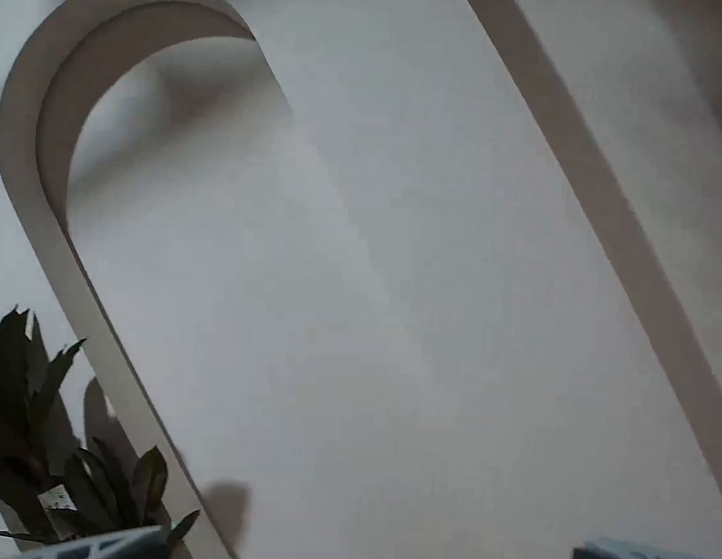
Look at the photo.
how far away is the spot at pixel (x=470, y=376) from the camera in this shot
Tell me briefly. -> It's about 1.51 metres away.
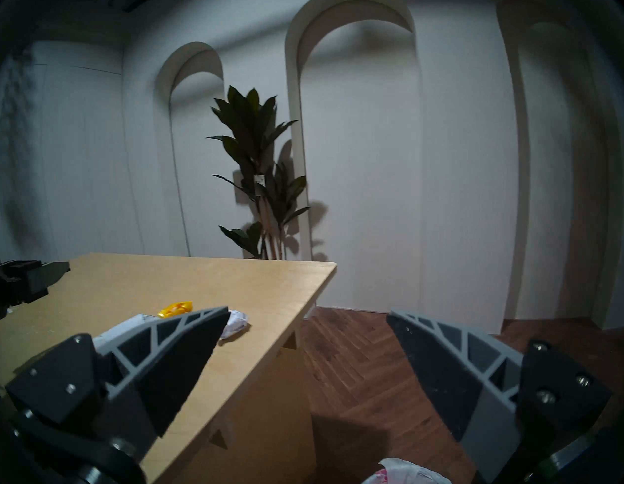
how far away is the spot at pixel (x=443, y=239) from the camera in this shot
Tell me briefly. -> It's about 1.34 metres away.
